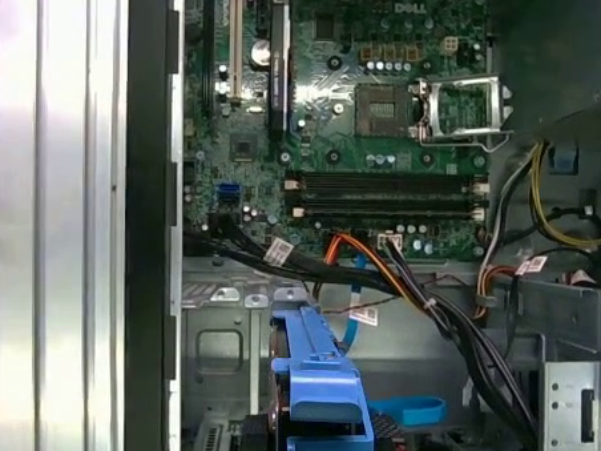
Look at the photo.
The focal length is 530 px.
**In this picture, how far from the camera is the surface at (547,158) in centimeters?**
45

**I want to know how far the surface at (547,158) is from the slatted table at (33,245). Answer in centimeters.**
43

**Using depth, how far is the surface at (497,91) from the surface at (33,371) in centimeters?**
43

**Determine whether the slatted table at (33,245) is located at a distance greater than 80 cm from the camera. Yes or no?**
no

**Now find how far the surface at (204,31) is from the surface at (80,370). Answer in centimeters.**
29

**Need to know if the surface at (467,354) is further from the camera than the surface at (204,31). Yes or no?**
no

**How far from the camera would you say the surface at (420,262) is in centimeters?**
43

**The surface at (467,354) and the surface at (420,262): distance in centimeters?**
10

